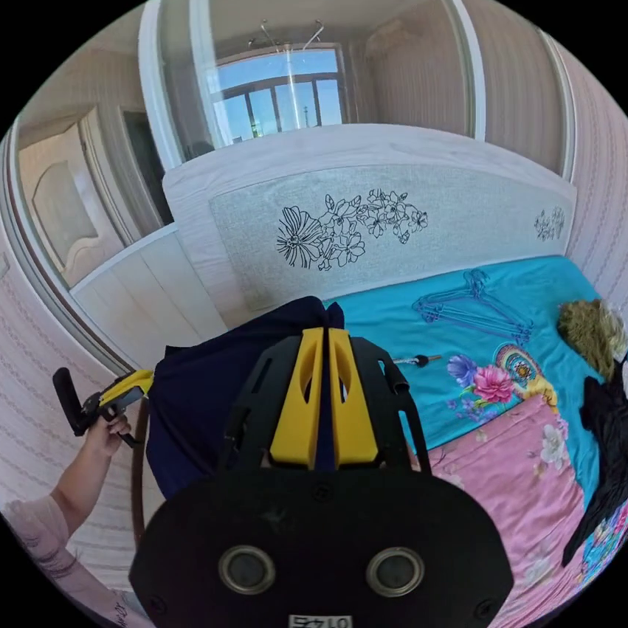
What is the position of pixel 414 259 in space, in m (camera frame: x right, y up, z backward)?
(0.307, 0.172, -0.587)

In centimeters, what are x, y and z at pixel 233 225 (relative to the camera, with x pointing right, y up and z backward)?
(-18.9, 20.9, -44.8)

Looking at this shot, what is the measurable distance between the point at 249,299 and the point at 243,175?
0.327 m

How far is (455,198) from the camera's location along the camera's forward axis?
47.8 centimetres

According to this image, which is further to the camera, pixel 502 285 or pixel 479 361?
pixel 502 285

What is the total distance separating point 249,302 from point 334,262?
0.266 metres

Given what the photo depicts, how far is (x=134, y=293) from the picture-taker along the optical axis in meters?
0.607

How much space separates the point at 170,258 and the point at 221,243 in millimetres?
265

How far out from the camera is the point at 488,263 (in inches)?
25.57

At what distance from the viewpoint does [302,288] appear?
593mm

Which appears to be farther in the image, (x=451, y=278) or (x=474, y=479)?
(x=451, y=278)

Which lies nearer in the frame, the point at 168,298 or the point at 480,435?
the point at 480,435

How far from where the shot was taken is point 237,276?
528 mm

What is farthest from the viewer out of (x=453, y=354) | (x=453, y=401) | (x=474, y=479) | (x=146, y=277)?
(x=146, y=277)

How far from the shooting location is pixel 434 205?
1.600ft

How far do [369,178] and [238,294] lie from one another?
45.3 cm

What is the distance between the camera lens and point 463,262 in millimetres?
625

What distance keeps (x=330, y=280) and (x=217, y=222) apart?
13.14 inches

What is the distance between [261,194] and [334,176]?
17.0 cm

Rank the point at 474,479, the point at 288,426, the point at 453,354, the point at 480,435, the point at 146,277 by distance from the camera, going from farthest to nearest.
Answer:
the point at 146,277
the point at 453,354
the point at 480,435
the point at 474,479
the point at 288,426

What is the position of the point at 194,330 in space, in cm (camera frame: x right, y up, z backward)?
(-49.8, -6.4, -78.4)

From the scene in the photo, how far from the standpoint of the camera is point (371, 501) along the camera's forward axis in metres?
0.038

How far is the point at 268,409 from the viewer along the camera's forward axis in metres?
0.070
